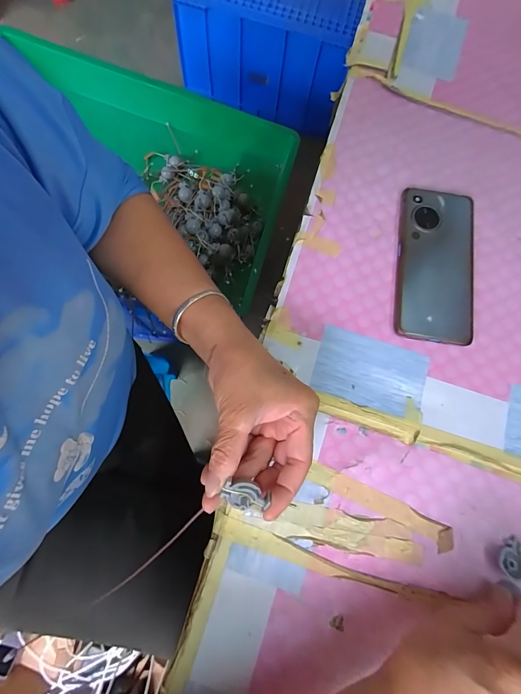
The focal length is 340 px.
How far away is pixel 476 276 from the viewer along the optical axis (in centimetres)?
35.6

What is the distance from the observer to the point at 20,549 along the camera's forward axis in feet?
0.806

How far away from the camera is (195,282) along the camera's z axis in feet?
1.014

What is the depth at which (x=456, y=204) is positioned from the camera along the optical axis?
358 mm

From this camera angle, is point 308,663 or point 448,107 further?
point 448,107

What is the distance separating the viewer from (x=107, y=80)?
0.579 m

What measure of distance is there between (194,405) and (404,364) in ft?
2.590

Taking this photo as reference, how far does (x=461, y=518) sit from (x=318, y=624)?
6.07 inches

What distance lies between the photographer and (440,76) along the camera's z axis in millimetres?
404

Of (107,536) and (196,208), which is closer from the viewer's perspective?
(107,536)

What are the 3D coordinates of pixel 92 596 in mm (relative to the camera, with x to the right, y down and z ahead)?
(-179, 264, 368)

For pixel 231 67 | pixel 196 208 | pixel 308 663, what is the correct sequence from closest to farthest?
1. pixel 308 663
2. pixel 196 208
3. pixel 231 67

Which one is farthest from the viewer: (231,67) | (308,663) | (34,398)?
(231,67)

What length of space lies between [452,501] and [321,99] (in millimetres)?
1167

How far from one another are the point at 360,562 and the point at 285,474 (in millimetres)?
124

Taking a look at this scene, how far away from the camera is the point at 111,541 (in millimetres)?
394

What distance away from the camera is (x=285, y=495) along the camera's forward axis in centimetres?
25.0

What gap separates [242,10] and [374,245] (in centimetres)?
101.5

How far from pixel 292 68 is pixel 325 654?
1.314 metres

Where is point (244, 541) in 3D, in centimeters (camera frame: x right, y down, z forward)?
(-1.4, 17.0, 30.4)

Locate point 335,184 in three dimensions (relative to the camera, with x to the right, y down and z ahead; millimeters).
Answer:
(83, -180, 362)

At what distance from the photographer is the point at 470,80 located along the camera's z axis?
1.312 feet
